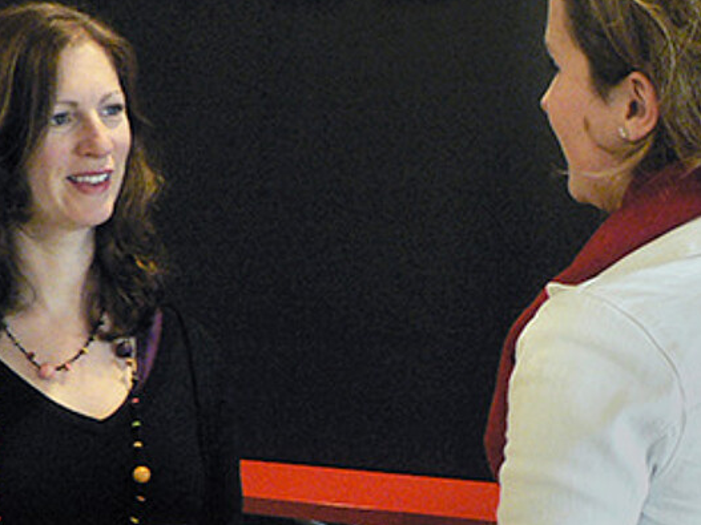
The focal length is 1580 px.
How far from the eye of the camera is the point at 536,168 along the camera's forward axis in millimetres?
2926

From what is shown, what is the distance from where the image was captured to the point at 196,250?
326 cm

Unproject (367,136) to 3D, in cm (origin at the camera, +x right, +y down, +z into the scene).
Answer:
(3, -24, 308)

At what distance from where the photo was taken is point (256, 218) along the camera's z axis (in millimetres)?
3200

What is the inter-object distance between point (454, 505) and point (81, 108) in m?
1.11

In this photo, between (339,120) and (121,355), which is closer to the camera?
(121,355)

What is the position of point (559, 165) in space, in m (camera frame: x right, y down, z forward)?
(0.38, -0.18, 2.88)

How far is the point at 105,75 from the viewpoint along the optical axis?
1976 millimetres

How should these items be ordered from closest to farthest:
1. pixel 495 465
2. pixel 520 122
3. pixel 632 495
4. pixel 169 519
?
pixel 632 495 → pixel 495 465 → pixel 169 519 → pixel 520 122

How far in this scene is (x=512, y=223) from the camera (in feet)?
9.68

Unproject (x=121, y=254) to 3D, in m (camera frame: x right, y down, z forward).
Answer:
(-0.28, -0.01, 2.02)

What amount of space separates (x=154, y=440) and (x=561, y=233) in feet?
3.99

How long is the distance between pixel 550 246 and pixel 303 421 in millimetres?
623

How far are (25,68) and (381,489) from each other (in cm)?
123

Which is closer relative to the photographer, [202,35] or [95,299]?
[95,299]

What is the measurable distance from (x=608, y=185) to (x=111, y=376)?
874 mm

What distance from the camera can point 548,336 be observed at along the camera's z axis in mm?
1099

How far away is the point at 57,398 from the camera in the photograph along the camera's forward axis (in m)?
1.86

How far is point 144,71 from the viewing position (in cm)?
329

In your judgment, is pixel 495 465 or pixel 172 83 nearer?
pixel 495 465

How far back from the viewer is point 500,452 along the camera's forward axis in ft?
4.24

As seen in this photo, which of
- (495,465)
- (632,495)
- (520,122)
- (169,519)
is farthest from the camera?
(520,122)

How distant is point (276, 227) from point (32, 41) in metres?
1.29
